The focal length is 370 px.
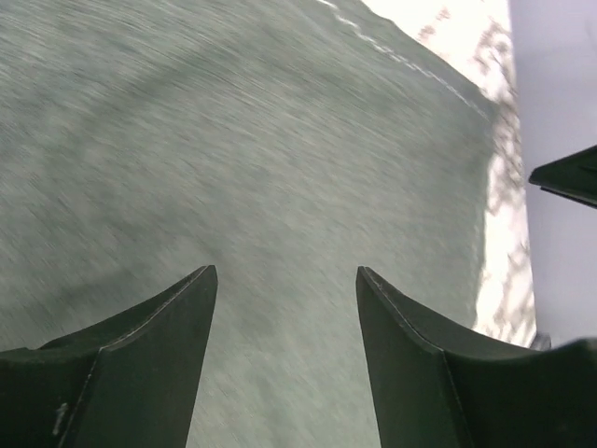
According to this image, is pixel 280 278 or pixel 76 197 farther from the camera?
pixel 280 278

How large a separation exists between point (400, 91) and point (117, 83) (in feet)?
0.738

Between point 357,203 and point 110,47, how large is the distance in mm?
183

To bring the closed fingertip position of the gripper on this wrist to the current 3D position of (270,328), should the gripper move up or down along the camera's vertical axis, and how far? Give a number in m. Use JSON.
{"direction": "down", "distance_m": 0.044}

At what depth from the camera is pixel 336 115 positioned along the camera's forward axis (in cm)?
25.5

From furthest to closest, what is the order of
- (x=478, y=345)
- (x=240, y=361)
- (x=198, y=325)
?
(x=240, y=361) → (x=198, y=325) → (x=478, y=345)

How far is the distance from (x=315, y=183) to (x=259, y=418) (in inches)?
6.09

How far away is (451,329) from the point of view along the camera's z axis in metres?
0.083

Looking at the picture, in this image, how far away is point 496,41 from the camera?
0.438 metres

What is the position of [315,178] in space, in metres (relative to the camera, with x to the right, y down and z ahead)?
(0.010, -0.033, 0.246)

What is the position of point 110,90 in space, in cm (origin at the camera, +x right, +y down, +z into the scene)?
(-8.4, -6.1, 15.9)

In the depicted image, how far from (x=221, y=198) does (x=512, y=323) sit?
0.519m

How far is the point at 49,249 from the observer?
148 mm

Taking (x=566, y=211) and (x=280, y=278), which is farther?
(x=566, y=211)

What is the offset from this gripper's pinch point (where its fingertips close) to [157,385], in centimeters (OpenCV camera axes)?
(-2.8, 1.9, -6.2)

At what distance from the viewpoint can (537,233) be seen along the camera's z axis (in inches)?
22.24

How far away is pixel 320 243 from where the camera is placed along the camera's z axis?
0.253m

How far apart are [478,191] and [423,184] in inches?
5.01

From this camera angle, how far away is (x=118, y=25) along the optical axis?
0.160 metres

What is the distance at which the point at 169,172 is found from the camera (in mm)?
179

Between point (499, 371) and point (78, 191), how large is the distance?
16.4 centimetres

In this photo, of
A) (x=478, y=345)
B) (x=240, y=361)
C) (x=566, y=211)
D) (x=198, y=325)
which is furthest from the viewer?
(x=566, y=211)

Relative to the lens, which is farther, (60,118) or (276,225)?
(276,225)

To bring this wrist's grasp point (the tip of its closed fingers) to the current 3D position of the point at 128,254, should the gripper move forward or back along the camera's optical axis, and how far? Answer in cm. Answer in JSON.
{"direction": "forward", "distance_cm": 1.9}

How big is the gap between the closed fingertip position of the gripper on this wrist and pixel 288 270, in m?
0.086

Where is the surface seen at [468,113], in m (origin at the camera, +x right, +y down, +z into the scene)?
(0.181, -0.124, 0.391)

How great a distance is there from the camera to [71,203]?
0.152m
